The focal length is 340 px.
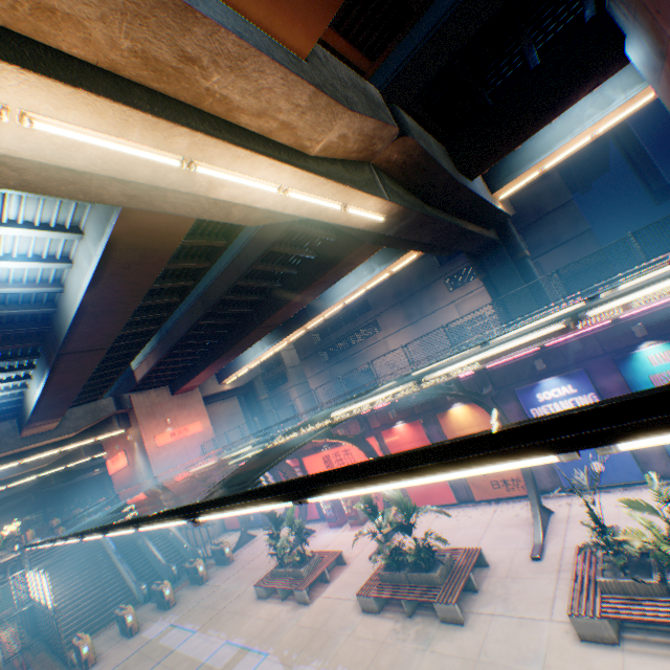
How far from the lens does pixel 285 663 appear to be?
35.9 feet

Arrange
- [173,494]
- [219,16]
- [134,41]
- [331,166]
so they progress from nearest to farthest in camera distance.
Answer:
[134,41]
[219,16]
[331,166]
[173,494]

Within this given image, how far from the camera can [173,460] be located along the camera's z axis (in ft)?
102

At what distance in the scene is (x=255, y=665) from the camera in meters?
11.5

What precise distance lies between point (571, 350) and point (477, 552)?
814 centimetres

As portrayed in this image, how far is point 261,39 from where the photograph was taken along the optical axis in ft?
19.6

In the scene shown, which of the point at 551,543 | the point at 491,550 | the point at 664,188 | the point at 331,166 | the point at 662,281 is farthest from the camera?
the point at 664,188

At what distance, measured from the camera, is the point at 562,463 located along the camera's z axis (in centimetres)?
1344

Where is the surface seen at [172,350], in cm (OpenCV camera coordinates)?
(-1256, 117, 2584)

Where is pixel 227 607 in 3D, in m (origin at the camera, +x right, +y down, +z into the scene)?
(-5.26, 13.36, 16.41)

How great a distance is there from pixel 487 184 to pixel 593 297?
1398 cm

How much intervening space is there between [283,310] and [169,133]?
1661 cm

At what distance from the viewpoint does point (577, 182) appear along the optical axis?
250 ft

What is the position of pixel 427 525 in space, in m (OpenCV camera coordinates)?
(4.43, 9.09, 16.03)

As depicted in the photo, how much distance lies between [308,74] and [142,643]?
2437 cm

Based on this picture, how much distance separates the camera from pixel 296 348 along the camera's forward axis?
52.4 metres

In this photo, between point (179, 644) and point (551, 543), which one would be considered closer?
point (551, 543)

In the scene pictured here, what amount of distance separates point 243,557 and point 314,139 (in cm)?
2497

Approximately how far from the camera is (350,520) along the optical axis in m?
19.9

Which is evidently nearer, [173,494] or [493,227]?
[493,227]

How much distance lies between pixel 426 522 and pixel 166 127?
1805 centimetres

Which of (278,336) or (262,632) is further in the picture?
(278,336)

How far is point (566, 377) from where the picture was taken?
512 inches
